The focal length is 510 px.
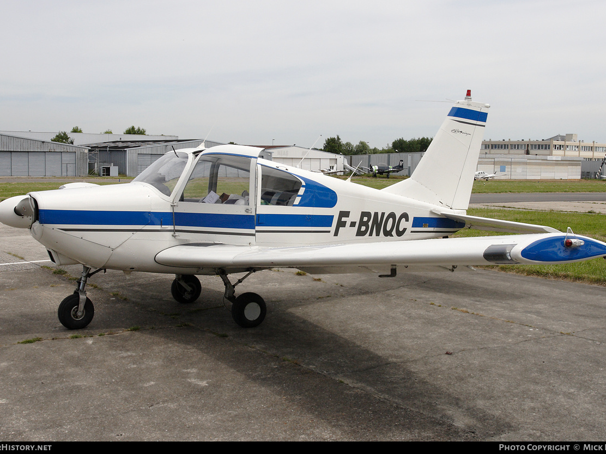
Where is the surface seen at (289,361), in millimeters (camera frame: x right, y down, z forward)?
(-130, 1318, 4956)

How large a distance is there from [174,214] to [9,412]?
2.68 metres

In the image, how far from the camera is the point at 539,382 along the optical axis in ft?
14.7

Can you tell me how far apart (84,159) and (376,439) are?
67786mm

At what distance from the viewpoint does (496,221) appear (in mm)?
7206

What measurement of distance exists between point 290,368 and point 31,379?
7.39 feet

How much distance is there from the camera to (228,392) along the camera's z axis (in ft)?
13.9

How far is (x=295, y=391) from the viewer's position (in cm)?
426

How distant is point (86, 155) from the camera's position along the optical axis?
6445 centimetres

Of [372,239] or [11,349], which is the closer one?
[11,349]

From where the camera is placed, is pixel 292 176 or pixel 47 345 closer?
pixel 47 345

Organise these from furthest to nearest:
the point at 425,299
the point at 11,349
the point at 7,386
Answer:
the point at 425,299 > the point at 11,349 > the point at 7,386

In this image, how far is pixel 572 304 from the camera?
7.12 meters

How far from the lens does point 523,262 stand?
11.2ft

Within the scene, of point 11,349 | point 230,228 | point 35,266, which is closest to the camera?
point 11,349

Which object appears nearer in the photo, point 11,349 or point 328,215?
point 11,349

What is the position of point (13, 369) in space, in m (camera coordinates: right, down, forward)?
(-2.62, 1.30, 4.64)

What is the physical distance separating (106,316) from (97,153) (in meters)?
66.0

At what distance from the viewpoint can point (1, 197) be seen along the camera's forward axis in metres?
25.0

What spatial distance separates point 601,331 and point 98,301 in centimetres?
646

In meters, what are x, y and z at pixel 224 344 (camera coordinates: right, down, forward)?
(-0.84, 1.26, 5.45)

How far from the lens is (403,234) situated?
7461 millimetres

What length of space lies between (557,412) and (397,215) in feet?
12.7
